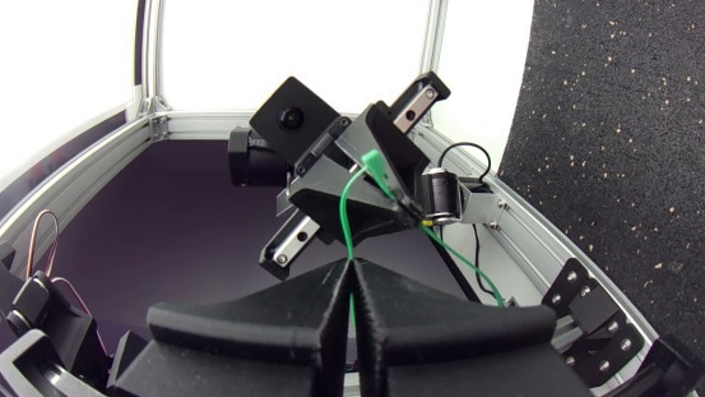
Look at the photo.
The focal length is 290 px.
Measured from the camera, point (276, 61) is 67 centimetres away.
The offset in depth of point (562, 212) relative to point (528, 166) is -7 centimetres.
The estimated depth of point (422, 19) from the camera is 66 centimetres.
